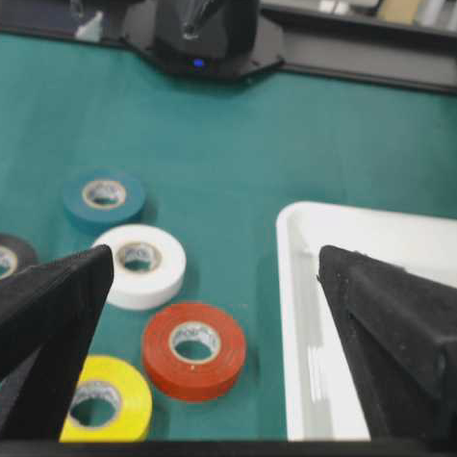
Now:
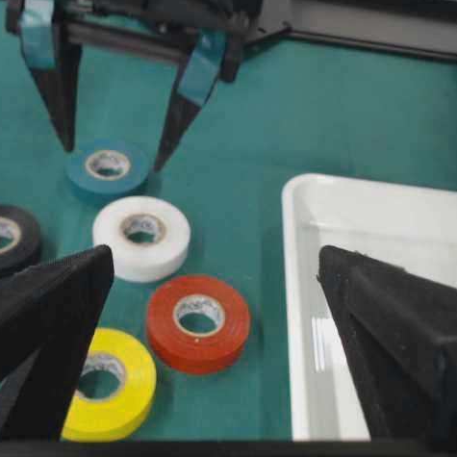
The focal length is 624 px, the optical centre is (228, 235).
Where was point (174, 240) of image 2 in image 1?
[169, 268]
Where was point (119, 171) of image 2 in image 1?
[116, 200]
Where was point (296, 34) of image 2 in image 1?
[289, 66]
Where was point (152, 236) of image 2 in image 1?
[148, 264]
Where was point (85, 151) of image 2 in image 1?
[82, 181]
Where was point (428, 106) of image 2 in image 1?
[420, 136]
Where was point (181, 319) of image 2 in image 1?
[177, 347]
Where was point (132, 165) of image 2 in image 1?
[128, 195]
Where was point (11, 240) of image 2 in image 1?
[7, 268]
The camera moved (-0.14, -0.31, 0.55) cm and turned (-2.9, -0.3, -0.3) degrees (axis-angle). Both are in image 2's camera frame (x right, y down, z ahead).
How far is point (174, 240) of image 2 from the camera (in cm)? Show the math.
Same point in image 1: (169, 268)
Lens distortion: small
Corrected for the turn = (169, 268) rotated by (2.9, 0.3, 0.3) degrees = (172, 236)
Shift in y = 236 − 240 = -4 px, too small to triangulate
Depth by eye ≈ 46.1 cm
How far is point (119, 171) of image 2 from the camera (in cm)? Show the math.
Same point in image 1: (116, 200)
Lens distortion: small
Corrected for the turn = (116, 200) rotated by (2.9, 0.3, 0.3) degrees = (119, 168)
Shift in y = 168 − 171 = -3 px, too small to triangulate
Depth by eye ≈ 53.3 cm
